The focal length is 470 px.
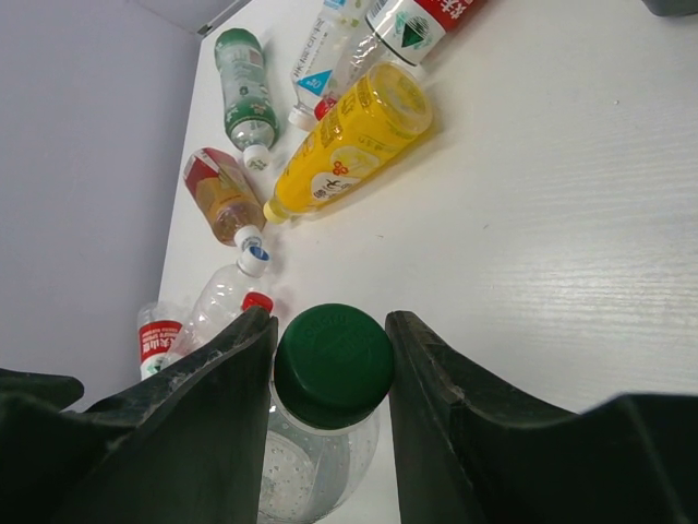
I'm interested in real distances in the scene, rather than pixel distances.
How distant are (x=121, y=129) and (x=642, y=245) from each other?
2.589 ft

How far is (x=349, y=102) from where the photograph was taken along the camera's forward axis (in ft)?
1.28

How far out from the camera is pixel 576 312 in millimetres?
298

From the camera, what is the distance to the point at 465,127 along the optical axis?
0.39m

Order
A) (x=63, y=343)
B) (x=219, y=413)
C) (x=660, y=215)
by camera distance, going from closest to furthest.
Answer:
(x=219, y=413) < (x=660, y=215) < (x=63, y=343)

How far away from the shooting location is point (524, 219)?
335 millimetres

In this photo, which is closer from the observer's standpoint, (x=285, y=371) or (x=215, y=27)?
(x=285, y=371)

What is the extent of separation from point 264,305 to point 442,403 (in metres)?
0.43

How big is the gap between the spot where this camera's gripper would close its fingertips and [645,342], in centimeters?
21.3

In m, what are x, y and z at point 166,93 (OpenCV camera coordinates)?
(-0.333, -0.307, 0.844)

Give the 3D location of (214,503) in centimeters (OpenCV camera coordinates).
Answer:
(-2.4, 4.4, 8.4)

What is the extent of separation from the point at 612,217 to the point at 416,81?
0.651 feet

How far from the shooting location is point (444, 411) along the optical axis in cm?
8.1

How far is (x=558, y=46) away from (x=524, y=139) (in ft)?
0.23

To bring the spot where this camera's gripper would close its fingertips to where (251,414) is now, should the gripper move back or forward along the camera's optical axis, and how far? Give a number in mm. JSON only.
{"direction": "back", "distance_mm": 35}

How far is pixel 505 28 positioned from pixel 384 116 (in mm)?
120

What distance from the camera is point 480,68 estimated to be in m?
0.39

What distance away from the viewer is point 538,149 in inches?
13.22

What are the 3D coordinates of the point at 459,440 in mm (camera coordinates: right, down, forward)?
(17, 27, 71)

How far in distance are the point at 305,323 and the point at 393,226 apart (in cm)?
31.4

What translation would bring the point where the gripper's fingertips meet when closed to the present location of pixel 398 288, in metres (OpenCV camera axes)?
(0.048, 0.005, 0.260)

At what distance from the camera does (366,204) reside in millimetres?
456

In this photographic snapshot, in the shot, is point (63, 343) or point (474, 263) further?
point (63, 343)

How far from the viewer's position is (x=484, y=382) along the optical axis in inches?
3.49

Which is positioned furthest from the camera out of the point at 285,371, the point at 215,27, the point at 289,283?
the point at 215,27

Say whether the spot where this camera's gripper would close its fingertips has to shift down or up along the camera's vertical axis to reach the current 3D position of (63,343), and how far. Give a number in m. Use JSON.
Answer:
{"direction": "down", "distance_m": 0.110}

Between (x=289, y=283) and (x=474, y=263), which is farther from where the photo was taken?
(x=289, y=283)
